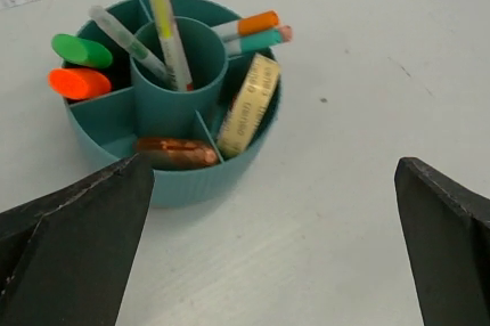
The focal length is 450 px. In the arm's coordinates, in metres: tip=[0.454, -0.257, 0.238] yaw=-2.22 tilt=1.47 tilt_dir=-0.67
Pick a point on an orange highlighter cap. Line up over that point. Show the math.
Orange highlighter cap: at (76, 83)
Where the gripper would land: (200, 300)
Offset right in the image ≈ -0.097 m
Offset up in the image ≈ 0.095 m
Image right, in the arm's axes = (cos(yaw), sin(yaw)) = (cos(-2.22), sin(-2.22)) = (-0.605, -0.797)
Image up, in the arm's axes = (-sin(yaw), cos(yaw)) = (0.797, -0.605)
Move = offset right · image right + offset up · image up = -0.097 · (-0.605, -0.797) + 0.095 · (0.797, -0.605) = (0.134, 0.020) m
New position = tip + move = (0.454, -0.257) + (0.134, 0.020) = (0.588, -0.237) m
Length of the move = √(0.134² + 0.020²) = 0.135 m
Already lined up (within 0.02 m)? 0.135 ≥ 0.02, so no
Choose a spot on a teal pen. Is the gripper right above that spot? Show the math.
Teal pen: at (275, 37)
Where the gripper would land: (200, 300)
Offset right in the image ≈ 0.022 m
Offset up in the image ≈ 0.152 m
Image right, in the arm's axes = (cos(yaw), sin(yaw)) = (cos(-2.22), sin(-2.22)) = (-0.605, -0.797)
Image up, in the arm's axes = (-sin(yaw), cos(yaw)) = (0.797, -0.605)
Move = offset right · image right + offset up · image up = 0.022 · (-0.605, -0.797) + 0.152 · (0.797, -0.605) = (0.108, -0.109) m
New position = tip + move = (0.454, -0.257) + (0.108, -0.109) = (0.562, -0.366) m
Length of the move = √(0.108² + (-0.109)²) = 0.153 m
Lined up (within 0.02 m)? 0.153 ≥ 0.02, so no
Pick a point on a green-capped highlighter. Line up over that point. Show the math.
Green-capped highlighter: at (82, 51)
Where the gripper would land: (200, 300)
Offset right in the image ≈ -0.098 m
Offset up in the image ≈ 0.115 m
Image right, in the arm's axes = (cos(yaw), sin(yaw)) = (cos(-2.22), sin(-2.22)) = (-0.605, -0.797)
Image up, in the arm's axes = (-sin(yaw), cos(yaw)) = (0.797, -0.605)
Move = offset right · image right + offset up · image up = -0.098 · (-0.605, -0.797) + 0.115 · (0.797, -0.605) = (0.151, 0.009) m
New position = tip + move = (0.454, -0.257) + (0.151, 0.009) = (0.605, -0.248) m
Length of the move = √(0.151² + 0.009²) = 0.151 m
Already lined up (within 0.02 m)? 0.151 ≥ 0.02, so no
